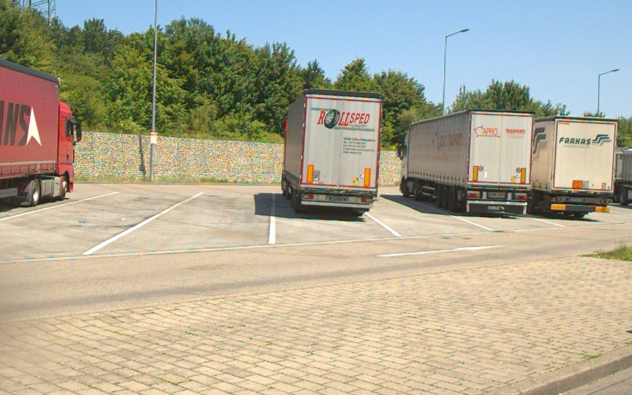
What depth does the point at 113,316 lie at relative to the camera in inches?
306

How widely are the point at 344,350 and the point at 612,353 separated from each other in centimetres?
230

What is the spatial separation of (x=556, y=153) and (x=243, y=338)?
1118 inches

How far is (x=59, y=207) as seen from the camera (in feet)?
85.8

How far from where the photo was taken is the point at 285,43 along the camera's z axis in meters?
63.0

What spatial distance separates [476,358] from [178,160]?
44.3m

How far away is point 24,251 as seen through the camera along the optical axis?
15350 millimetres

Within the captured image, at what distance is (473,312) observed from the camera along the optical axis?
891 cm

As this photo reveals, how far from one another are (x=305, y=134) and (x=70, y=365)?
20941 mm

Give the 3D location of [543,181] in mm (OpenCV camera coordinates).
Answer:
(9409, -624, 34415)

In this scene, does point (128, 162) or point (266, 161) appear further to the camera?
point (266, 161)

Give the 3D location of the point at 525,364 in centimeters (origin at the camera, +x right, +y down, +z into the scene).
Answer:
(166, 126, 662)

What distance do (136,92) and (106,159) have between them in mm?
7774

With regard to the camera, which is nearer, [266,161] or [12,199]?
[12,199]

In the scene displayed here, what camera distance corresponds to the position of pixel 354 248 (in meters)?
17.9

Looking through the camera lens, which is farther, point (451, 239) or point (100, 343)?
point (451, 239)

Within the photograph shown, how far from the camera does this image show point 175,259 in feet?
48.7

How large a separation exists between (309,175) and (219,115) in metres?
31.1

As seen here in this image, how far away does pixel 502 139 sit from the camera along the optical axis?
32.3m

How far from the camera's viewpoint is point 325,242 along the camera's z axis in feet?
64.0

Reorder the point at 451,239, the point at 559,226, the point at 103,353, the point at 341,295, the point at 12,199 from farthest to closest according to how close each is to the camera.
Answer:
the point at 559,226, the point at 12,199, the point at 451,239, the point at 341,295, the point at 103,353

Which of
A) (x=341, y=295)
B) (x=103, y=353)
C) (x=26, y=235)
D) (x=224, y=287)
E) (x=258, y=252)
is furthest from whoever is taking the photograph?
(x=26, y=235)

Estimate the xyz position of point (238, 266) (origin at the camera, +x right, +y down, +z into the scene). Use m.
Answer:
(-1.30, 1.10, 13.76)
